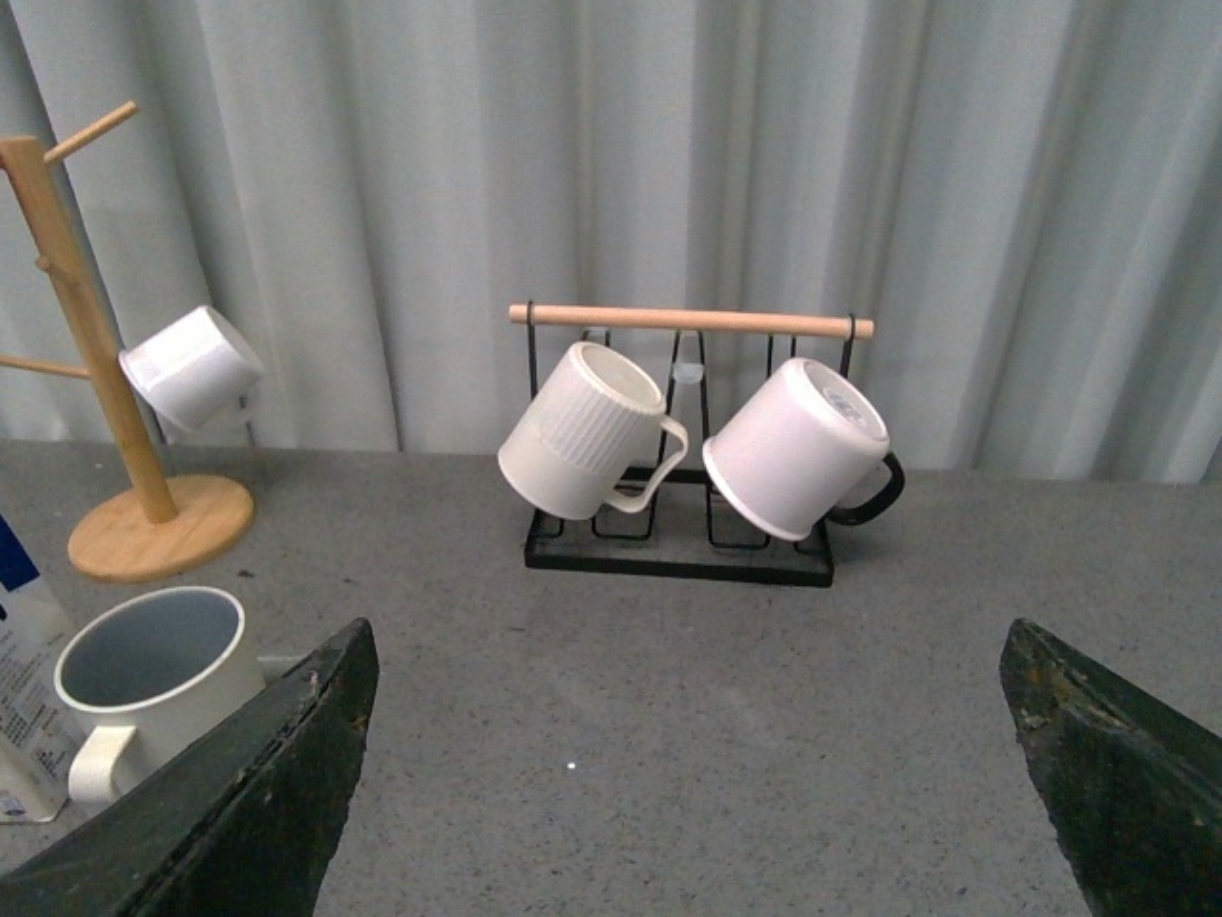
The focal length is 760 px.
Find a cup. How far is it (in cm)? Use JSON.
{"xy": [596, 415], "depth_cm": 47.5}
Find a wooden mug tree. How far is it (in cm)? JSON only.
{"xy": [163, 526], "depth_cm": 59.0}
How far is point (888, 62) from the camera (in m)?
0.544
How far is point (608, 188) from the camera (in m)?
0.607
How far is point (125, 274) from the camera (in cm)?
60.9
